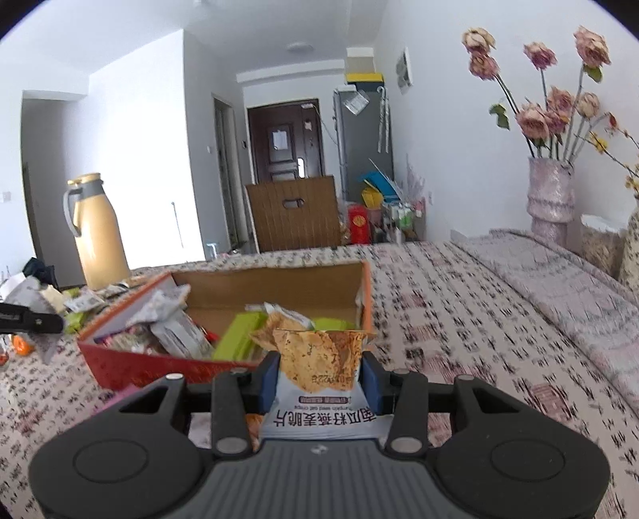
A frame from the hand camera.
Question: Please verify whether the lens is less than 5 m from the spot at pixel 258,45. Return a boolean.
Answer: true

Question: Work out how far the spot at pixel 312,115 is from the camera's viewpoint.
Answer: It's 4.17 m away.

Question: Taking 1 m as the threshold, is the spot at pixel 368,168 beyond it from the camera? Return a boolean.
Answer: true

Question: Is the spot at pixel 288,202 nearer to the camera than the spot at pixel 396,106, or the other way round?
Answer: The nearer one is the spot at pixel 288,202.

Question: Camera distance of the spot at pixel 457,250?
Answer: About 0.66 m.

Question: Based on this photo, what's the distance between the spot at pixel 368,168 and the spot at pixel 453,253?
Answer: 2.55 m

